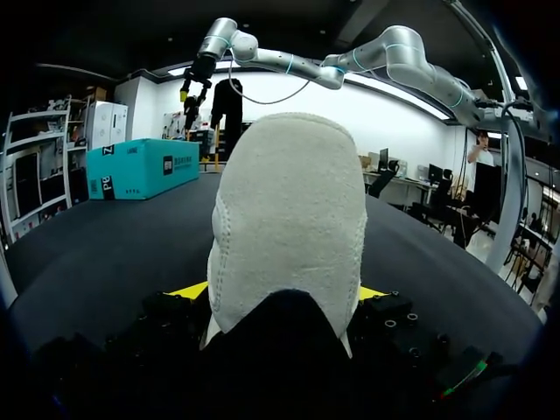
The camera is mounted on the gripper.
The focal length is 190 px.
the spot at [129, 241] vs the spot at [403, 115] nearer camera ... The spot at [129, 241].
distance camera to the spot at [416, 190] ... 11.1 feet.
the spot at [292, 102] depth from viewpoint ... 9.3 feet.
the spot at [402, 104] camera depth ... 9.3 feet.
